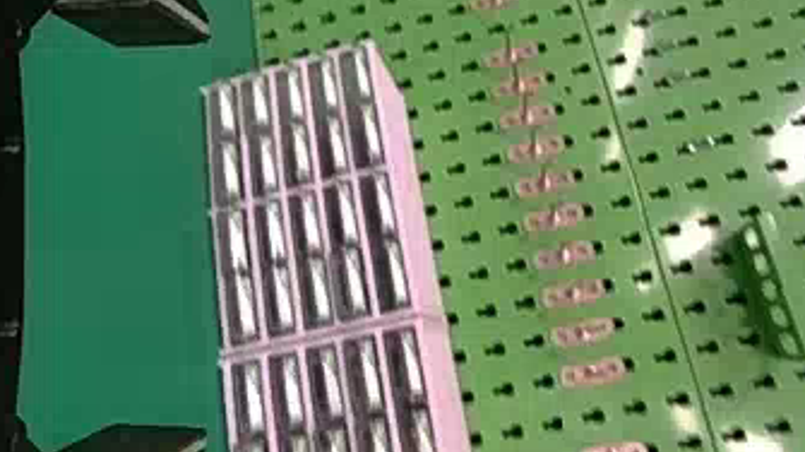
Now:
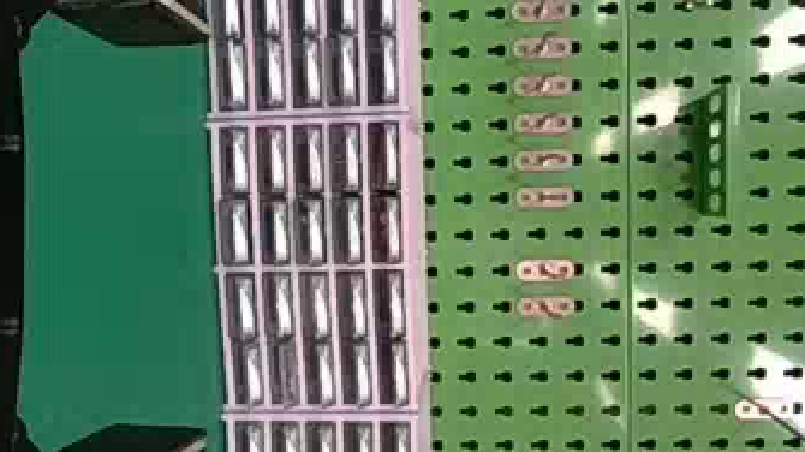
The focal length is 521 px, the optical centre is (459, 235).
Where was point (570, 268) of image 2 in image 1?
[643, 451]
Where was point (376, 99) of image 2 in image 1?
[387, 306]
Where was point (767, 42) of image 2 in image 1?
[785, 165]
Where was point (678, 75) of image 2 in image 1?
[701, 216]
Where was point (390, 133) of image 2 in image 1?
[407, 340]
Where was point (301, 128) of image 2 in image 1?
[314, 351]
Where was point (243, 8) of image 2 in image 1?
[249, 241]
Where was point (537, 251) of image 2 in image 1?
[598, 437]
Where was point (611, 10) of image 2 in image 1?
[614, 168]
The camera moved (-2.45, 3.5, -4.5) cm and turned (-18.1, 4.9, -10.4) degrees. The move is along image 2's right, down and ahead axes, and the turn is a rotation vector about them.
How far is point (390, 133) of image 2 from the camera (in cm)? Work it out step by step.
Same point in image 1: (407, 340)
Lens distortion: small
Corrected for the turn = (407, 340) rotated by (18.1, -4.9, 10.4) degrees = (359, 160)
Parallax in x = 359 − 390 = -31 px
Pixels from centre = 359 − 459 = -100 px
Depth = (focal length × move right − pixels from centre × move ahead) ÷ parallax = (521 × (-2.45) − (-100) × (-4.5)) ÷ (-31) = (-1276.45 − 450) ÷ (-31) = -1726.45 ÷ (-31) = 55.7 cm
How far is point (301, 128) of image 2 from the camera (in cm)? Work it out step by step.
Same point in image 1: (314, 351)
Lens distortion: small
Corrected for the turn = (314, 351) rotated by (18.1, -4.9, 10.4) degrees = (263, 153)
Parallax in x = 263 − 301 = -38 px
Pixels from centre = 263 − 459 = -196 px
Depth = (focal length × move right − pixels from centre × move ahead) ÷ parallax = (521 × (-2.45) − (-196) × (-4.5)) ÷ (-38) = (-1276.45 − 882) ÷ (-38) = -2158.45 ÷ (-38) = 56.8 cm
